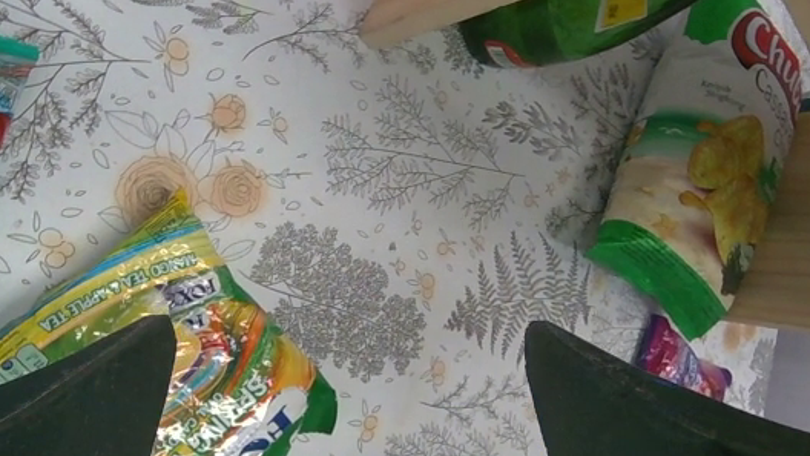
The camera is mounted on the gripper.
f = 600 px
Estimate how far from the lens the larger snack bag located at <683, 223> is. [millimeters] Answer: 430 millimeters
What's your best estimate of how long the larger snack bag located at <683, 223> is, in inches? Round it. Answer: 9 inches
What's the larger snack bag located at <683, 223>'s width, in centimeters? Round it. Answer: 12 centimeters
